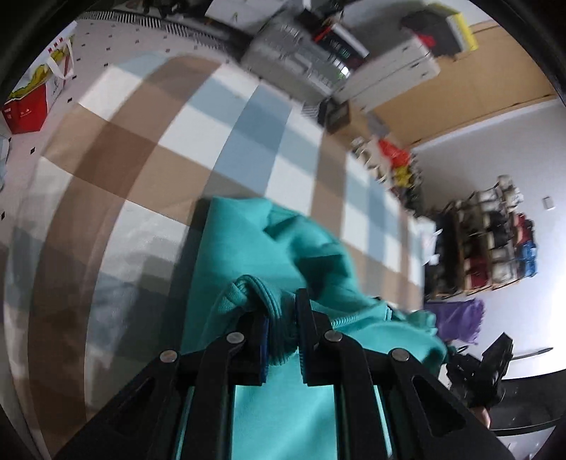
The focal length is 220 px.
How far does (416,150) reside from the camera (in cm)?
175.1

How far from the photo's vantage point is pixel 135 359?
4.49 inches

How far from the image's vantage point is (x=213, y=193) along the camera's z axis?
0.169 metres

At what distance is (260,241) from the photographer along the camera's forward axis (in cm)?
15.5

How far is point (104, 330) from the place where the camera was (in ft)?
0.343

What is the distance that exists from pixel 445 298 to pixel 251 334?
1511 mm

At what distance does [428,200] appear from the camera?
1.541m

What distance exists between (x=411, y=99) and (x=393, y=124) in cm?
33.7

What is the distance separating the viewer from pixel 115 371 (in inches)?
3.96

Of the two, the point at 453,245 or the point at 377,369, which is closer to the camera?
the point at 377,369

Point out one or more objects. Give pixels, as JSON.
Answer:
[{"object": "wooden door", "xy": [477, 71]}, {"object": "shoe rack", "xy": [487, 241]}, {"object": "teal hooded sweatshirt", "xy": [247, 247]}]

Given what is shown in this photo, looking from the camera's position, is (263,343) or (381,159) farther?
(381,159)

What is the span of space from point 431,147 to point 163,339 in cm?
238.7

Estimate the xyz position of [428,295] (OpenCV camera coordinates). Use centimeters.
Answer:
(96.8, 34.1, 116.4)

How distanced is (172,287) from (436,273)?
4.843 ft

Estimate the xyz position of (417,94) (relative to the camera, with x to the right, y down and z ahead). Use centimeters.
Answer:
(112.4, -123.6, 121.2)

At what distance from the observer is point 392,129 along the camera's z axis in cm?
166.6

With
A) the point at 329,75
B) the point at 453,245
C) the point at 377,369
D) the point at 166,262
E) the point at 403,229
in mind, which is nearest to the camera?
the point at 377,369
